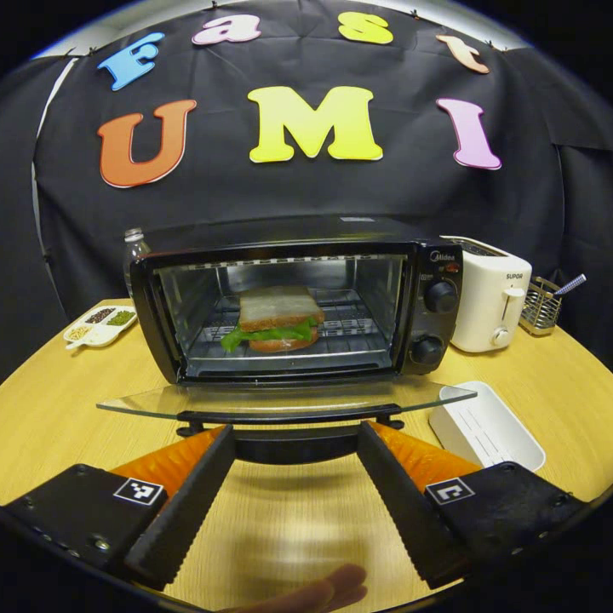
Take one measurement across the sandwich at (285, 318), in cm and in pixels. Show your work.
True size ~ 9.5 cm
Edges: (239, 319), (324, 318)
Size in the image = sqrt((324 - 239)**2 + (319 - 318)**2) = 85 px
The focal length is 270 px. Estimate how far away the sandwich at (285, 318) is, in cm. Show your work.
Distance from the camera = focal length * true size / size in the image = 270 * 9.5 / 85 = 30.2 cm
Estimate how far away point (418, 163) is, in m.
0.545
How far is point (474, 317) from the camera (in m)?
0.311
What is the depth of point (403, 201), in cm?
59.1
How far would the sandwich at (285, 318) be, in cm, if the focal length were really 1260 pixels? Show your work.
Distance from the camera = focal length * true size / size in the image = 1260 * 9.5 / 85 = 140.8 cm
